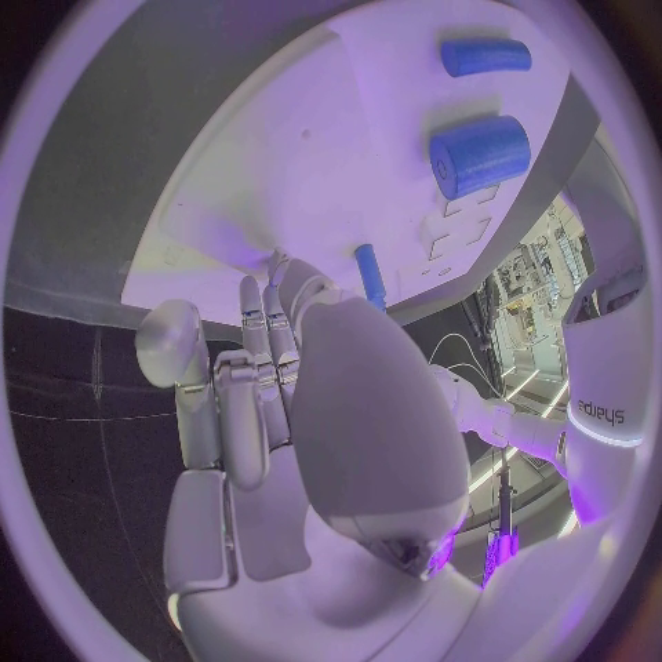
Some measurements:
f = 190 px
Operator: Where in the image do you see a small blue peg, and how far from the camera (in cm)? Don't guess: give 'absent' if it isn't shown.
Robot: column 370, row 273, 14cm
